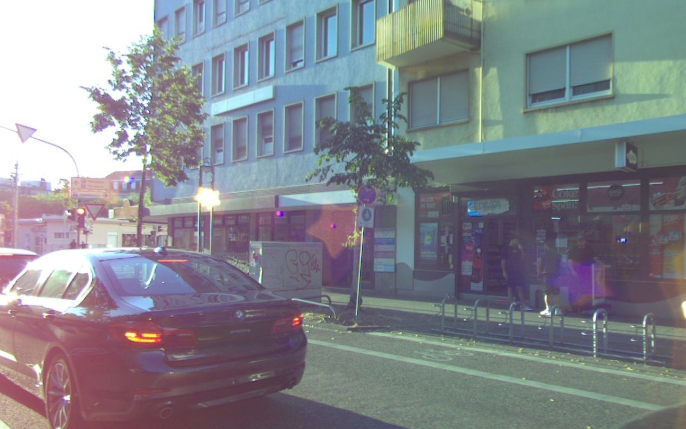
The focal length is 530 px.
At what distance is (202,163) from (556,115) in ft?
42.9

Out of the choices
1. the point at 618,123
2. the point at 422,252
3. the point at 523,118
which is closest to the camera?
the point at 618,123

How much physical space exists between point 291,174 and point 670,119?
13.5 meters

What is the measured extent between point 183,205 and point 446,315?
58.1ft

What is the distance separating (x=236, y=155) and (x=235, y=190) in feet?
5.07

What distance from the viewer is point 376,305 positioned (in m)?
13.8

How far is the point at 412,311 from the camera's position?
12.6 metres

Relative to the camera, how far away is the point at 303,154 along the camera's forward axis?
1982 cm

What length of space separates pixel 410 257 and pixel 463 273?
196cm

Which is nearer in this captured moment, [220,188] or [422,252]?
[422,252]

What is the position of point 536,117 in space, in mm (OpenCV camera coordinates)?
(4954, -2403, 13219)

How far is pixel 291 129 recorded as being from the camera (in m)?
20.6

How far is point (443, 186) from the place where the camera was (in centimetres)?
1522

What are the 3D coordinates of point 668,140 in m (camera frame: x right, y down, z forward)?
(6.64, -1.48, 10.32)

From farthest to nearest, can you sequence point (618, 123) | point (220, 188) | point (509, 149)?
point (220, 188) > point (509, 149) > point (618, 123)

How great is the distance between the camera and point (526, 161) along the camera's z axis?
13.3 m

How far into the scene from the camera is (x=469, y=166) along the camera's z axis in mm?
14235

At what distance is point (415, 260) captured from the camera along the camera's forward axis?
15818 mm

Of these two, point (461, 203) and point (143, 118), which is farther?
point (143, 118)

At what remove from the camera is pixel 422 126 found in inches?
632

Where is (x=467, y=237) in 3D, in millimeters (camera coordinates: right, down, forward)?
(3514, 631, 14593)

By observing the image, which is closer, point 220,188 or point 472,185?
point 472,185

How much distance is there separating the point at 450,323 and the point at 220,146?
16.1 meters
